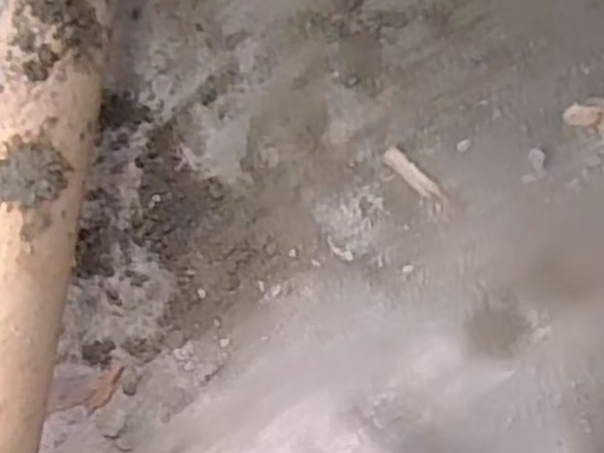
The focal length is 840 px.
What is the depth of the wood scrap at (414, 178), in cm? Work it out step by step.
Endpoints: (385, 150), (443, 202)
Actual span: about 5.4 cm
Span in pixels = sqrt((443 - 385)^2 + (202 - 150)^2) = 78 px
Distance from the camera = focal length * actual span / span in pixels = 840 * 5.4 / 78 = 58.2 cm
